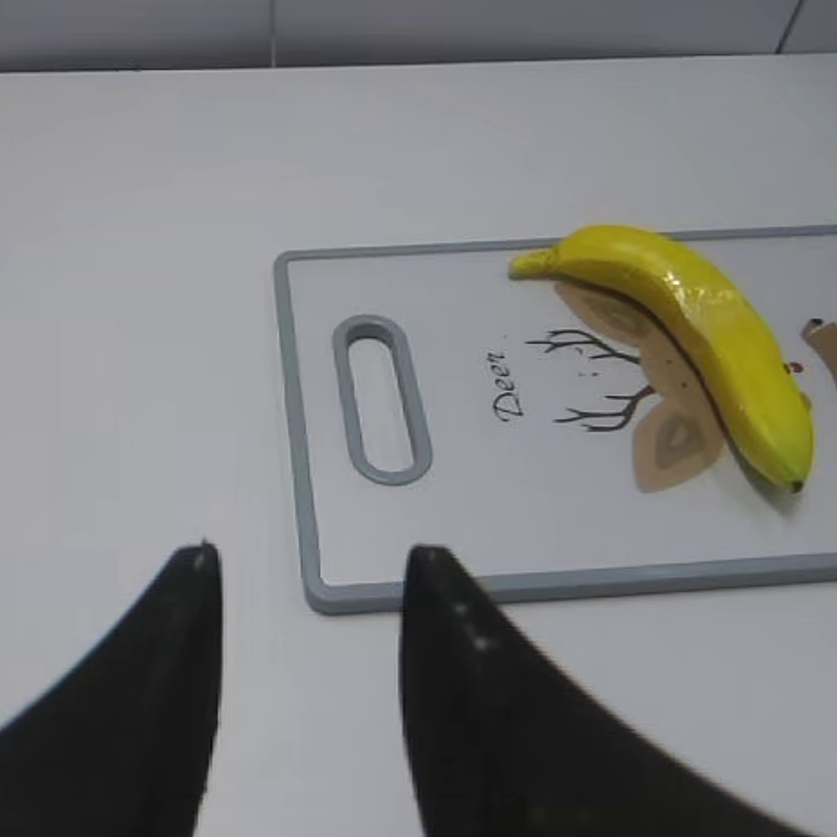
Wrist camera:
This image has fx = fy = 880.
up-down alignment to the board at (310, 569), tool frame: Down: 14.0 cm.
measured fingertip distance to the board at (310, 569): 26.9 cm.
